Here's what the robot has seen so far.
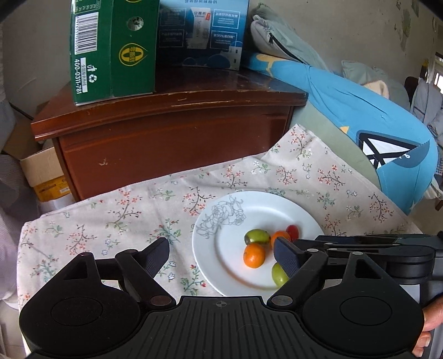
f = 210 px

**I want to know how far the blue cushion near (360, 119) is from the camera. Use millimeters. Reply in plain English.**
The blue cushion near (360, 119) sits about 289 millimetres away.

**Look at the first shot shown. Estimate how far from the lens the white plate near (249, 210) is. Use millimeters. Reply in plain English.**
Maybe 338 millimetres.

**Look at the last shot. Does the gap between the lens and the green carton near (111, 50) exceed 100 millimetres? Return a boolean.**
true

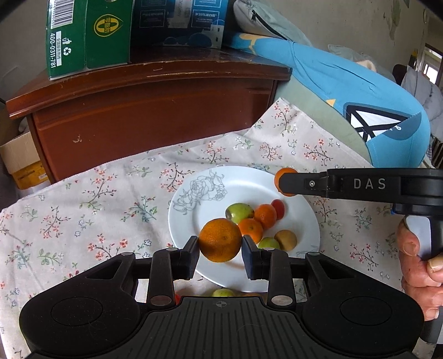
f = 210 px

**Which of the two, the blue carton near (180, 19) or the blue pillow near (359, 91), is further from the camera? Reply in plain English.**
The blue carton is deeper.

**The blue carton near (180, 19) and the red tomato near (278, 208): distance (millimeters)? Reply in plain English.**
Around 484 millimetres, point to point.

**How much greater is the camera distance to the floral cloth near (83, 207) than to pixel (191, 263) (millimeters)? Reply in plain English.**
Looks like 137 millimetres.

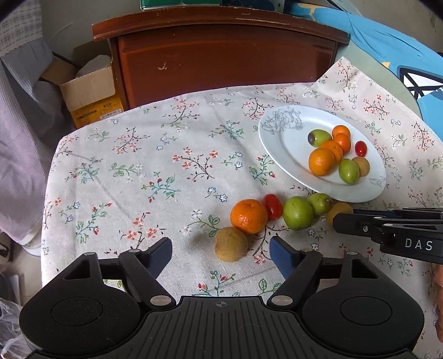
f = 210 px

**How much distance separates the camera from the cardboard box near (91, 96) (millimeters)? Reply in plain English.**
Maybe 347 millimetres.

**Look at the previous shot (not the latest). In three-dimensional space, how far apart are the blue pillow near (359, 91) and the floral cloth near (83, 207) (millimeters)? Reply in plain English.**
approx 463 millimetres

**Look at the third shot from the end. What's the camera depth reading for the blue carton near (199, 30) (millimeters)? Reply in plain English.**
It's 396 millimetres away.

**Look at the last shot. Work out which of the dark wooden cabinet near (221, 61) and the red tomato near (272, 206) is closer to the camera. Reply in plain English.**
Should be the red tomato.

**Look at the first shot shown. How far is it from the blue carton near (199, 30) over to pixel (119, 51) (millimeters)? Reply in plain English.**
317 millimetres or so.

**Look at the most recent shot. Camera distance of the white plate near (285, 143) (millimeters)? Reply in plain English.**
The depth is 267 millimetres.

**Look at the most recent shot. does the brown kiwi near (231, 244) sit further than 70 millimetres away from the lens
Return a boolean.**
true

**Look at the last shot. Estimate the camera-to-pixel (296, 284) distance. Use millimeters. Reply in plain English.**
That's 68 millimetres.

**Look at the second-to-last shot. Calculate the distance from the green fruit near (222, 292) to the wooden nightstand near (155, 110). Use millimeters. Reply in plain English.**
roughly 268 millimetres

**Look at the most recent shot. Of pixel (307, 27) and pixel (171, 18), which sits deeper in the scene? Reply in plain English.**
Pixel (307, 27) is the farther one.

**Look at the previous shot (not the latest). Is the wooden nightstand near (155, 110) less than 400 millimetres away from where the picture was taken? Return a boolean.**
true

